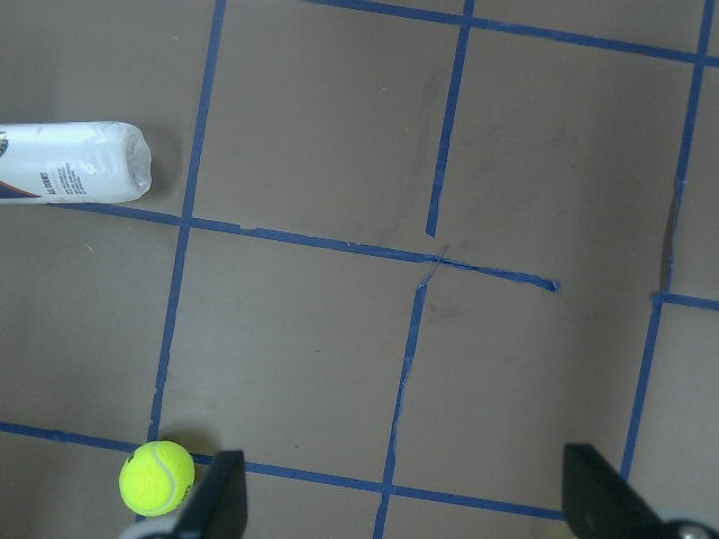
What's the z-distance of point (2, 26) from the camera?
516 mm
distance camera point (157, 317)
525 mm
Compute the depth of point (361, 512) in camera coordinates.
530 mm
